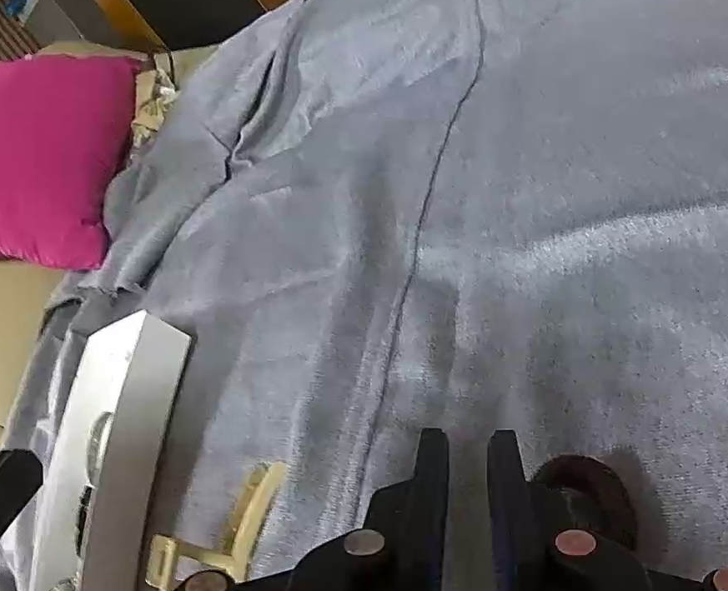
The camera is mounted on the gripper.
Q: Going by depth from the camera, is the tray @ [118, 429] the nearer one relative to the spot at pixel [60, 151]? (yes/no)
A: yes
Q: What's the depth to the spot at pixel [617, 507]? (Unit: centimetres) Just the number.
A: 14.1
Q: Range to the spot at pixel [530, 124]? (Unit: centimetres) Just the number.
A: 30.6
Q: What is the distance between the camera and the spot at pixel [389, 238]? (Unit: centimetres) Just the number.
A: 30.8
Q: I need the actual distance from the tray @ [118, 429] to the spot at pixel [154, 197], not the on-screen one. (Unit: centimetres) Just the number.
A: 35.3
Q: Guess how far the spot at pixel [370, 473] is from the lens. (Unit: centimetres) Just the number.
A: 21.6
